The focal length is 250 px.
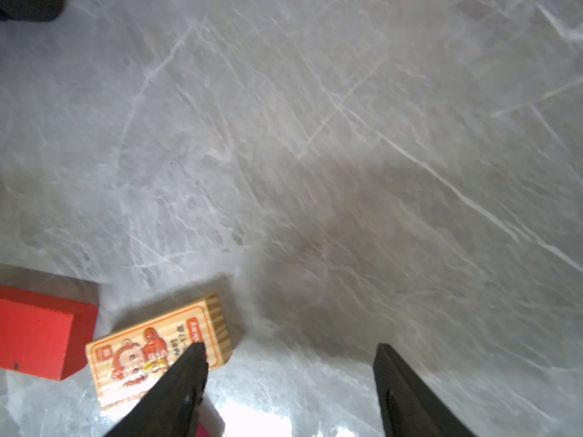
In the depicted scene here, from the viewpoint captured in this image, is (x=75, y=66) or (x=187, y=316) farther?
(x=75, y=66)

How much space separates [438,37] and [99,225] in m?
0.207

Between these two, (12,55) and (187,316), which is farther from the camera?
(12,55)

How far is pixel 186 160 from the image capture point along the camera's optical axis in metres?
0.134

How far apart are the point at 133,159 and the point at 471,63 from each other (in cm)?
19.0

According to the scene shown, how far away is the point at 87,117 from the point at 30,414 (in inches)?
5.88

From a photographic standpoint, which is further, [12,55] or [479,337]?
[12,55]

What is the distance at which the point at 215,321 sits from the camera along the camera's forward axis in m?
0.116

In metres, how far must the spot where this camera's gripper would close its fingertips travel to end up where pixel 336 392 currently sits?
0.045

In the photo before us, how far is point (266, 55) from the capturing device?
5.39 inches

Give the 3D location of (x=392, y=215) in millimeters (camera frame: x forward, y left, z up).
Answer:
(127, -52, 2)

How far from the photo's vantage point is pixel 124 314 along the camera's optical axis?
0.128 m

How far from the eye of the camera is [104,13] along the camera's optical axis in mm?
143

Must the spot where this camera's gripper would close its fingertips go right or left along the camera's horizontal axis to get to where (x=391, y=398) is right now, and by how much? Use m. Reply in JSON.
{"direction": "right", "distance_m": 0.033}

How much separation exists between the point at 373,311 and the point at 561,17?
178 mm

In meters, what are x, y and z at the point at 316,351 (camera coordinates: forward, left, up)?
(0.123, -0.012, -0.062)

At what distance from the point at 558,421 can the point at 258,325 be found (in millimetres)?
148

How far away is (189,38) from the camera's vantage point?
0.140 m

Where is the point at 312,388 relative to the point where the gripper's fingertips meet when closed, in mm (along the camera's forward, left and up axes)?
(26, -10, -28)

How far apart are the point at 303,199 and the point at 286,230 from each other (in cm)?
1.8

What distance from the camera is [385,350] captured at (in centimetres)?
8.9

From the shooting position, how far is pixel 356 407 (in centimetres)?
12.0

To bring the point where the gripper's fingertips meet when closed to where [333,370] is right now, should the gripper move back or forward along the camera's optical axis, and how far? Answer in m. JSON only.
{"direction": "forward", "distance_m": 0.027}

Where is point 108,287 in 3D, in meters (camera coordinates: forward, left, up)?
(0.129, 0.097, -0.034)

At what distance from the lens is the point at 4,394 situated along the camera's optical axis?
0.127 m
